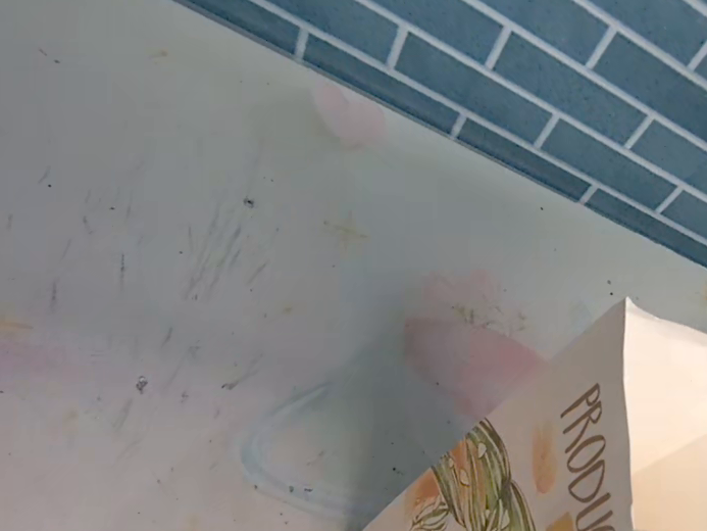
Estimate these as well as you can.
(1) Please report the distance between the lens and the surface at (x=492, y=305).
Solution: 51.5 centimeters
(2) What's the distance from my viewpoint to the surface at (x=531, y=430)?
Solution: 16.0 centimeters
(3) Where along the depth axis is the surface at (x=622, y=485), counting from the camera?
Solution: 11.9 centimeters
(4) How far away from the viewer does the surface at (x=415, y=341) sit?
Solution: 47.9 centimeters
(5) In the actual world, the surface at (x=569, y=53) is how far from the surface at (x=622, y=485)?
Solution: 48.1 centimeters
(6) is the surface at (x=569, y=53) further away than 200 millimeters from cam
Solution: yes
